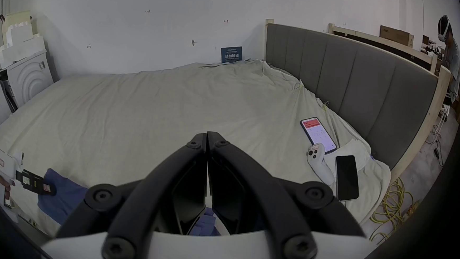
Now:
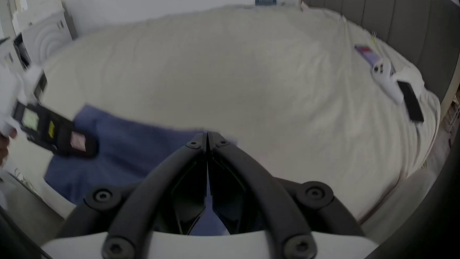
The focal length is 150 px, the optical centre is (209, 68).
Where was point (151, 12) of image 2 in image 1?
[125, 66]
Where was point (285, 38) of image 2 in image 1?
[230, 122]
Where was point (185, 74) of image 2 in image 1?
[142, 159]
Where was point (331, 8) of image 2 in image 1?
[289, 70]
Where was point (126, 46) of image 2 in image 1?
[99, 115]
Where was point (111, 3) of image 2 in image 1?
[89, 52]
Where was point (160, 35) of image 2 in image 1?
[128, 106]
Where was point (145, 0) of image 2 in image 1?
[119, 54]
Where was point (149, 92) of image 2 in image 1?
[118, 171]
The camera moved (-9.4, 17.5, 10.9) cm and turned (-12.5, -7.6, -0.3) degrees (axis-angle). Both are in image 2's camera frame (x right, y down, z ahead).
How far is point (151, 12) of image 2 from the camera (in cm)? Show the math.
In image 1: (125, 66)
Lens distortion: too large to triangulate
Depth by eye ≈ 111.8 cm
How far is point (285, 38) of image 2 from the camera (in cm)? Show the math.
In image 1: (230, 122)
Lens distortion: too large to triangulate
Depth by eye ≈ 43.0 cm
